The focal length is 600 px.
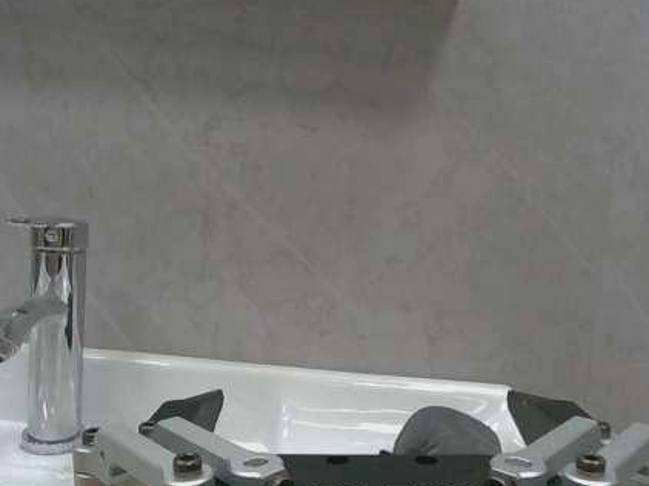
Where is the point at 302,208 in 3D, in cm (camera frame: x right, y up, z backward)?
(-2.1, 3.2, -57.0)

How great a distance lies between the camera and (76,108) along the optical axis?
56.3cm

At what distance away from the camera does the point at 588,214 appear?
0.577 metres

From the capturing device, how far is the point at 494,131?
0.573m

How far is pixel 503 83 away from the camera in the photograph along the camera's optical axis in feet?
1.874

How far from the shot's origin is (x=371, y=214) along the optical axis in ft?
1.875

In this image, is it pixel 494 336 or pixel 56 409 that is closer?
pixel 56 409

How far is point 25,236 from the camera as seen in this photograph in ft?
1.851

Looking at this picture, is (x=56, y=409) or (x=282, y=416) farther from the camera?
(x=282, y=416)

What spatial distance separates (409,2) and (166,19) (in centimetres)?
22.6

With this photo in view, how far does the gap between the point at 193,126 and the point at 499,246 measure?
0.312 metres

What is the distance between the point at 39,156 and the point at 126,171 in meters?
0.082

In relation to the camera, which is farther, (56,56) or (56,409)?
(56,56)

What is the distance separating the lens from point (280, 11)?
564 millimetres

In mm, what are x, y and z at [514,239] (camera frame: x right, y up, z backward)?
(184, 3, -576)

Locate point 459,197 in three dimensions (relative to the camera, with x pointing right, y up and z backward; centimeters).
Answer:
(12.9, 4.3, -57.3)

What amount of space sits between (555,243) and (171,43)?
1.348 ft

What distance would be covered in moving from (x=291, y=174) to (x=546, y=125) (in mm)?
249

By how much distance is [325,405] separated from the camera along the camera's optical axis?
0.545m

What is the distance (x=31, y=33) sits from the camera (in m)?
0.560

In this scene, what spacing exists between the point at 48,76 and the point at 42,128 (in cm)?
4.8
